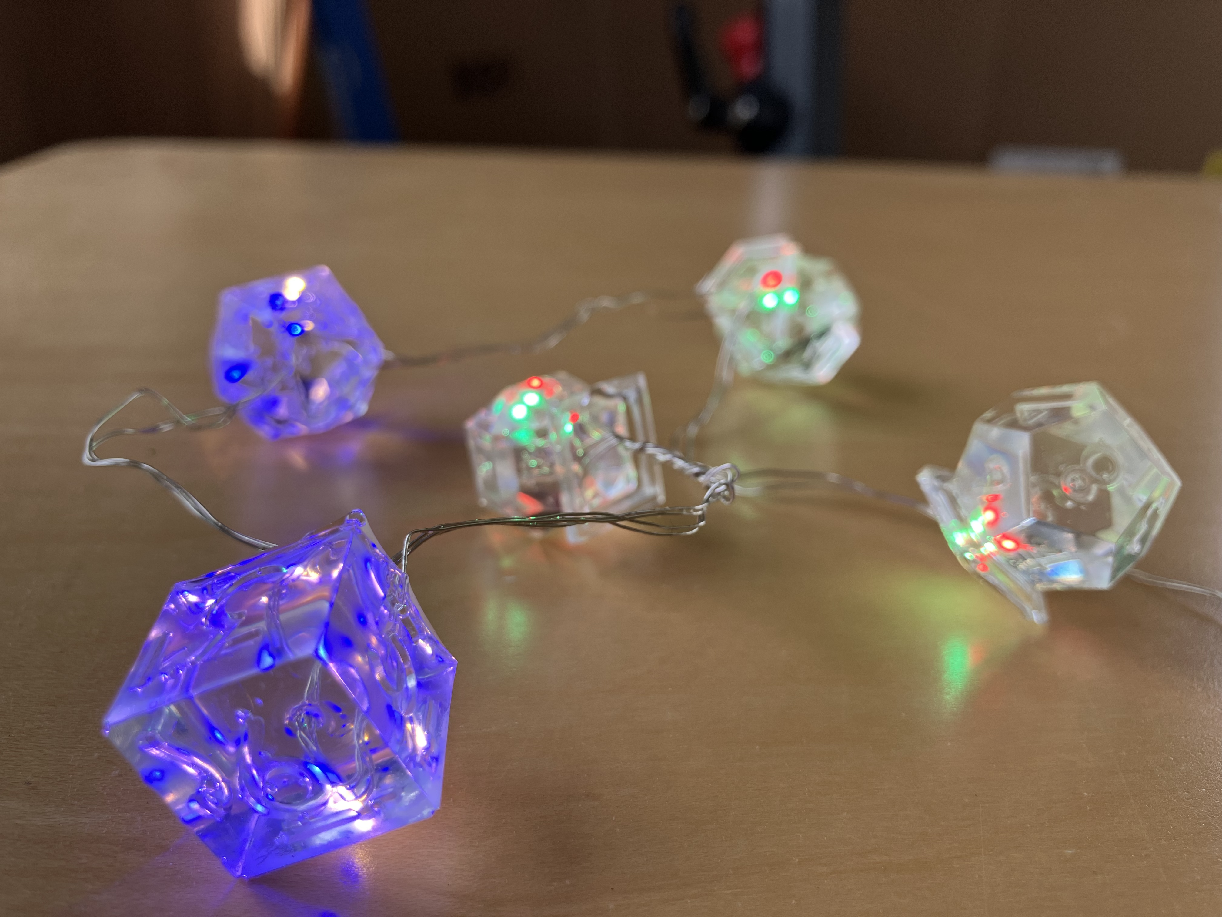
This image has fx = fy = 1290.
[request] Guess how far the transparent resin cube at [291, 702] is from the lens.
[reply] about 11.7 cm
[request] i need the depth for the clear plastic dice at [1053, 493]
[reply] about 15.0 cm
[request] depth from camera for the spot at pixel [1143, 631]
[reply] about 14.9 cm
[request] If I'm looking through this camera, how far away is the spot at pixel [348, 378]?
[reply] about 17.9 cm
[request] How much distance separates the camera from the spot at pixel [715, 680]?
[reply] about 14.2 cm
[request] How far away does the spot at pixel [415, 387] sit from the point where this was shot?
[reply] about 19.2 cm
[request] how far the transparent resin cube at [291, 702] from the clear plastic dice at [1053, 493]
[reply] about 8.9 cm
